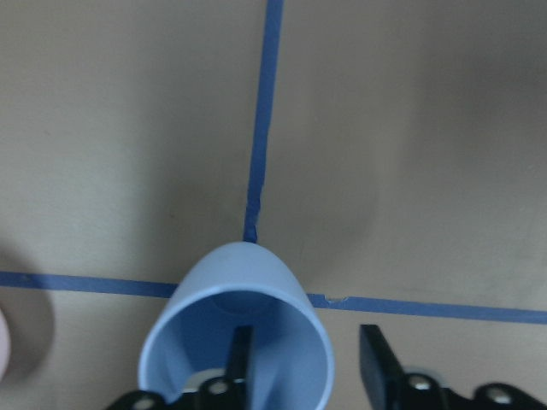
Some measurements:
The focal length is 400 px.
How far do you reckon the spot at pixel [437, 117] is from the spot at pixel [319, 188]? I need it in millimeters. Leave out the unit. 102
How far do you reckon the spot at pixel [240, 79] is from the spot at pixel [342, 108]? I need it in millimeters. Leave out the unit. 75
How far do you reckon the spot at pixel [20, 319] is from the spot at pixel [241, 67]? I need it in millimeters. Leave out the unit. 241
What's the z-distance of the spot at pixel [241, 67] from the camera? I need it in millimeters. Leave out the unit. 277
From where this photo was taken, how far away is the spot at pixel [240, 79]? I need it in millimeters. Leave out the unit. 278
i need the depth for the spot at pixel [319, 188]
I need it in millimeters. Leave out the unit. 293
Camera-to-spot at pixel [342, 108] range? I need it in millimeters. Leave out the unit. 286
